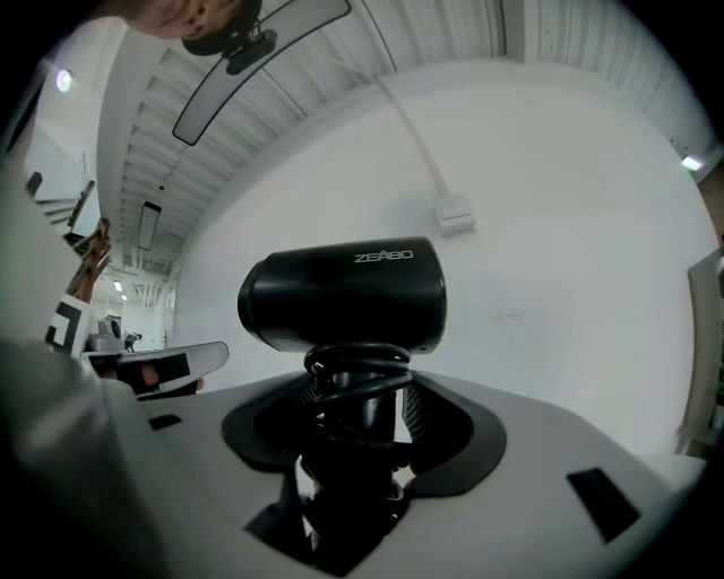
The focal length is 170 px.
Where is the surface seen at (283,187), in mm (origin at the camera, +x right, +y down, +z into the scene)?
(-404, -517, 755)

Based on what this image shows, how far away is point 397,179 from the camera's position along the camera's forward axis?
1.590 ft

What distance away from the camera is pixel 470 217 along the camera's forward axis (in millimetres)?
342

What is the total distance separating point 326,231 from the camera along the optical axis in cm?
56.6

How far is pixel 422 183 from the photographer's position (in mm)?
447

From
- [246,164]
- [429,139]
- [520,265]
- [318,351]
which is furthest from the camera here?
[246,164]

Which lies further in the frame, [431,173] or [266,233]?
[266,233]

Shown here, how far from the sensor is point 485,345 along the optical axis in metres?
0.323

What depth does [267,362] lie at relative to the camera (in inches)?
23.52

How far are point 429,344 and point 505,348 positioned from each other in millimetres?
367

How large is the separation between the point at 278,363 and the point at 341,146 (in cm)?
94.6

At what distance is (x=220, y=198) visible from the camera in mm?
1324

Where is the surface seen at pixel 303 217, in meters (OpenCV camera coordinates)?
(-0.233, -0.280, 0.632)

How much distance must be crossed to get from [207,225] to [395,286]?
213.2 cm

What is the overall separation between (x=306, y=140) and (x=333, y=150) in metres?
0.333

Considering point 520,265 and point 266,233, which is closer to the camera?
point 520,265

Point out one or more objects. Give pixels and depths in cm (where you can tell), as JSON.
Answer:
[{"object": "wall box", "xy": [455, 212], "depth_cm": 35.7}, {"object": "cord", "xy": [360, 372]}, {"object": "hair dryer", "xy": [345, 297], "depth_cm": 8.8}]

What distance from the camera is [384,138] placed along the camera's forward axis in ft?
1.772
